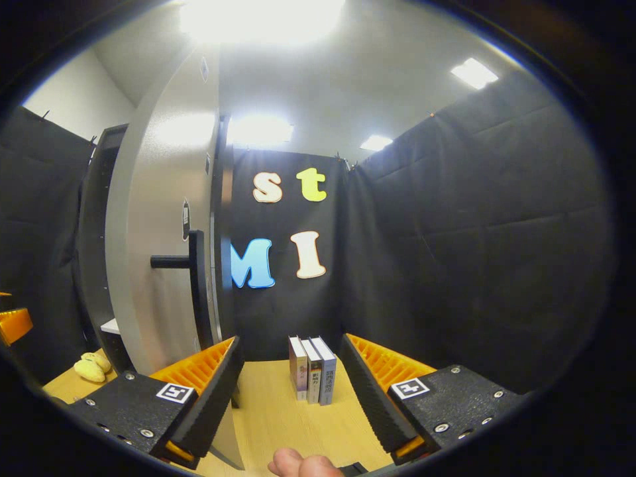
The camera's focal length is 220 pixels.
How do the spot at (284, 218) and the spot at (281, 322) compare, which is closer to the camera?
the spot at (281, 322)

closest to cam between the spot at (395, 282) and the spot at (271, 267)?
the spot at (395, 282)

The spot at (410, 287) vs the spot at (464, 289): is the first one farther from the camera? Answer yes or no.
yes

